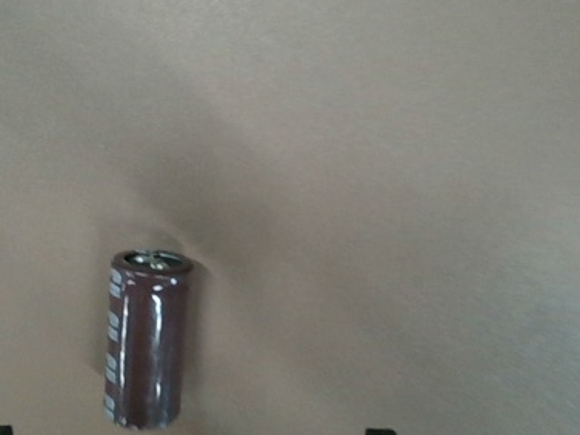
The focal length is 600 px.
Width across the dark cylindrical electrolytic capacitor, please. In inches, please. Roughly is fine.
approximately 1 inch
